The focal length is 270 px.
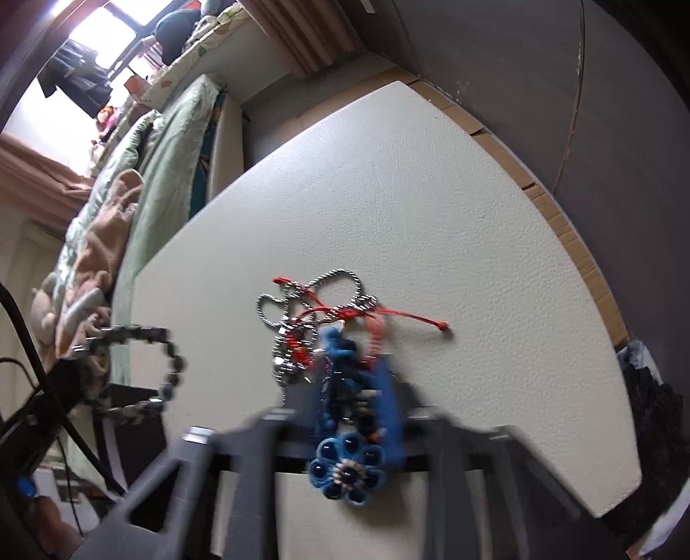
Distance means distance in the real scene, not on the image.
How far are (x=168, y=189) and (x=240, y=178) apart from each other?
379 mm

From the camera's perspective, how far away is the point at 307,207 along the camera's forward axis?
186mm

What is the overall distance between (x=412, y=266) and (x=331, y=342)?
2.29 inches

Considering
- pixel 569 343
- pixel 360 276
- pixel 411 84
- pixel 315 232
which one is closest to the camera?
pixel 569 343

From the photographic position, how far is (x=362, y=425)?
0.11 m

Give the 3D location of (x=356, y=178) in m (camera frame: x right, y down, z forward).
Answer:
(0.005, -0.082, 0.173)

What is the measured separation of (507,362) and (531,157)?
0.68 m

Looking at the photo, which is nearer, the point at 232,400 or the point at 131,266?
the point at 232,400

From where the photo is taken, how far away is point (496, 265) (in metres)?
0.12

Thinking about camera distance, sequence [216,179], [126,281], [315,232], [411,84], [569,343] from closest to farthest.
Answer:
[569,343] < [315,232] < [126,281] < [216,179] < [411,84]

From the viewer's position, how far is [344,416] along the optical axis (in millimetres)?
113

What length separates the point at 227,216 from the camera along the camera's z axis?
0.758ft

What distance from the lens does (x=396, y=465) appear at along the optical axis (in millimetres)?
64

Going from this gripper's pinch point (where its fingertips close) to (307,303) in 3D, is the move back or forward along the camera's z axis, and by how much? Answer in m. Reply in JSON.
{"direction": "forward", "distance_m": 0.032}

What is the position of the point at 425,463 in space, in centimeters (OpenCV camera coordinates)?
(2.2, 4.9, 6.4)

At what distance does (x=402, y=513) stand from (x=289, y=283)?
0.503 ft

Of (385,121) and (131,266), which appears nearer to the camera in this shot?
(385,121)

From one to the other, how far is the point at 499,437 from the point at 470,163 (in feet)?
0.49

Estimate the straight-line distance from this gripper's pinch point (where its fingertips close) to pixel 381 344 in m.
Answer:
0.02

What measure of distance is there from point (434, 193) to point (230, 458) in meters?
0.16

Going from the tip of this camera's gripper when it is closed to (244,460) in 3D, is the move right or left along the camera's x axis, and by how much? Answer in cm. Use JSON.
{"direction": "left", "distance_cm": 2.9}

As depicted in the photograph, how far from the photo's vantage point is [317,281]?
0.534 feet

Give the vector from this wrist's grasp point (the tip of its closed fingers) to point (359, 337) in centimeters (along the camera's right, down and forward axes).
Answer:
(0.4, -1.5, 1.1)

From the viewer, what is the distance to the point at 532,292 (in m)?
0.10

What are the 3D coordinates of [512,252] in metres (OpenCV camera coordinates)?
(0.083, -0.022, 0.115)

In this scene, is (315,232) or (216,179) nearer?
(315,232)

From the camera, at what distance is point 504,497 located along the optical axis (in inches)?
1.65
